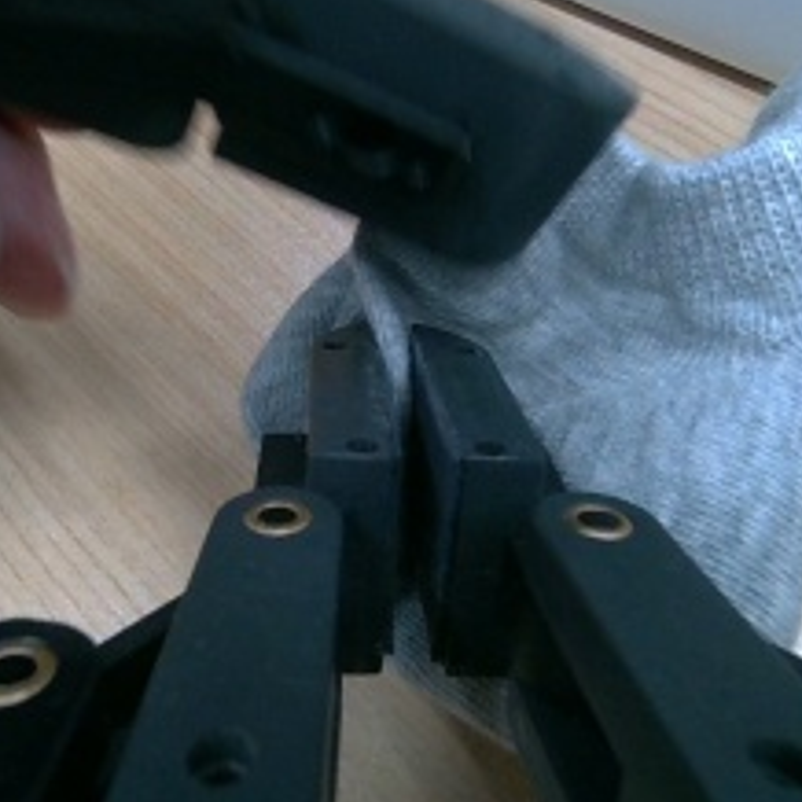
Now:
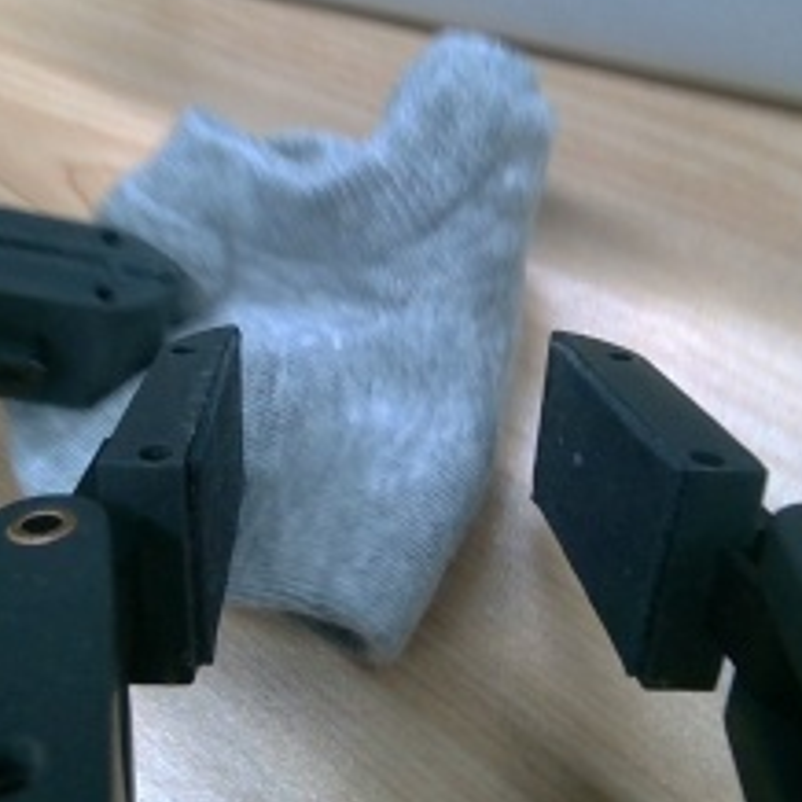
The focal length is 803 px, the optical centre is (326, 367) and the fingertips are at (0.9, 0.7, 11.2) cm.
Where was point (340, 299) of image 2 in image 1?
[673, 346]
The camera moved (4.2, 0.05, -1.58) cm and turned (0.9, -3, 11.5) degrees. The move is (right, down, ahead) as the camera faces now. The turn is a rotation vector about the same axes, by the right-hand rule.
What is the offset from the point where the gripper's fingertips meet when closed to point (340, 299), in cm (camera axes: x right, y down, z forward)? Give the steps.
Same point in image 1: (673, 346)
Lens distortion: small
Without the rotation = (673, 346) rotated by (-0.9, 3, -11.5) degrees = (713, 284)
Shift in x = 713 - 340 = 373 px
Pixels from centre = 713 - 326 = 387 px
Depth = (focal length * move right - pixels from centre * move ahead) / shift = (803 * 4.2 - 387 * (-1.58)) / 373 = (3372.6 - (-611.46)) / 373 = 3984.06 / 373 = 10.7 cm
Right of the camera = (x - centre x) * depth / focal length = (340 - 326) * 10.7 / 803 = 0.2 cm
Down from the camera = (y - centre y) * depth / focal length = (299 - 367) * 10.7 / 803 = -0.9 cm
From the fingertips = (right, down, depth) - fingertips = (0.2, -0.9, 10.7) - (0.9, 0.7, 11.2) = (-0.7, -1.6, -0.5) cm
Between the fingers? maybe
